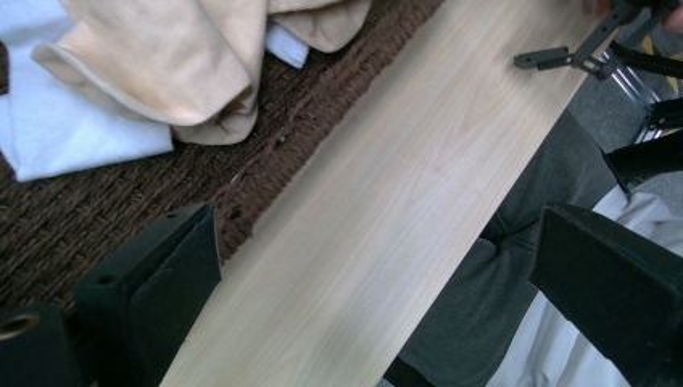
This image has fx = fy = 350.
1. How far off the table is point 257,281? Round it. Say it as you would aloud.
zero centimetres
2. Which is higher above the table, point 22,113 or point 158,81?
point 158,81
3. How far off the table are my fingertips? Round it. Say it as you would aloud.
fifteen centimetres
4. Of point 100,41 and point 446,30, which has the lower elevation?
point 446,30
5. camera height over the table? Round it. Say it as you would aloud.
twenty-six centimetres
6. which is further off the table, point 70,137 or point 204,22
point 204,22
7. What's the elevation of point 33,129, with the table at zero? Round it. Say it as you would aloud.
two centimetres
